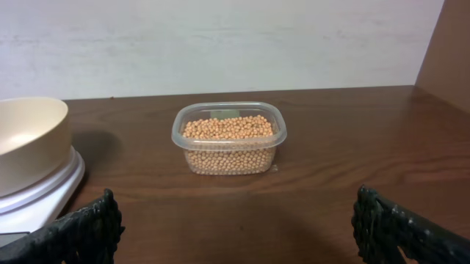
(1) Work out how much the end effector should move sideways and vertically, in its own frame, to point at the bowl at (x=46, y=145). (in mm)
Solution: Go 213 mm left and 56 mm down.
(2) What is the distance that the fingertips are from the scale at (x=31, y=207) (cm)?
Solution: Something like 30.1 cm.
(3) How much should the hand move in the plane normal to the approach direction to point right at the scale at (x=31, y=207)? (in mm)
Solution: You'd move 236 mm left and 126 mm down.
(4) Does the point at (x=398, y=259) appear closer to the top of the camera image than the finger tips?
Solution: No.
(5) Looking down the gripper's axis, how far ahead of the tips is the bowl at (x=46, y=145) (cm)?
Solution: Approx. 16.4 cm.
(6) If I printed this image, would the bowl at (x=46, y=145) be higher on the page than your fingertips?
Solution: Yes.
